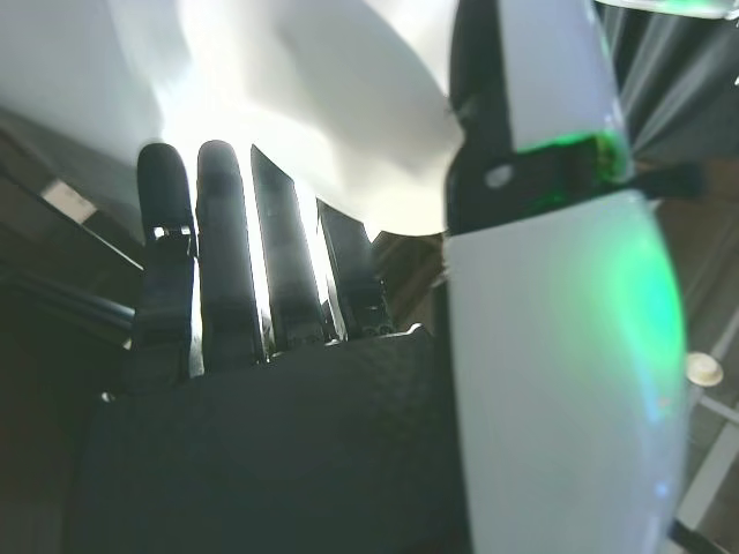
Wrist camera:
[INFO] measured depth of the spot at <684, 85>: 0.52 meters
